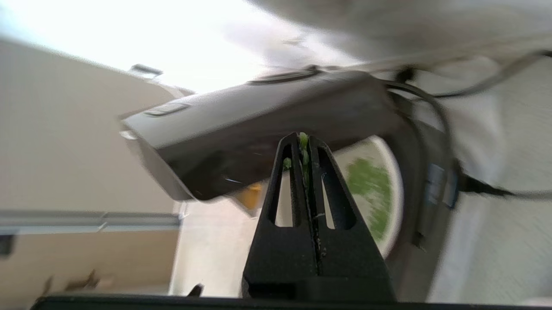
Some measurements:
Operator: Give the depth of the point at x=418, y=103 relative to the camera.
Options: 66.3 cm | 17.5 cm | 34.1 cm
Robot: 34.1 cm
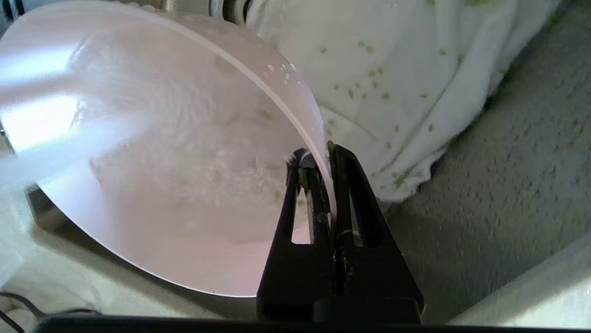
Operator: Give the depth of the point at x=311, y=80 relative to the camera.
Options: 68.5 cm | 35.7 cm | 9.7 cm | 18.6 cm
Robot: 35.7 cm
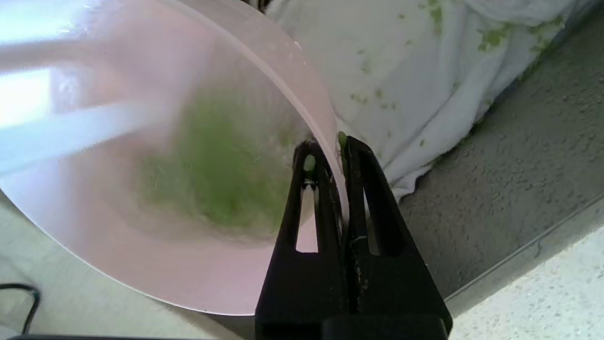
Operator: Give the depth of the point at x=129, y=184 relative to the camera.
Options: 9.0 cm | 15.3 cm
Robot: 15.3 cm
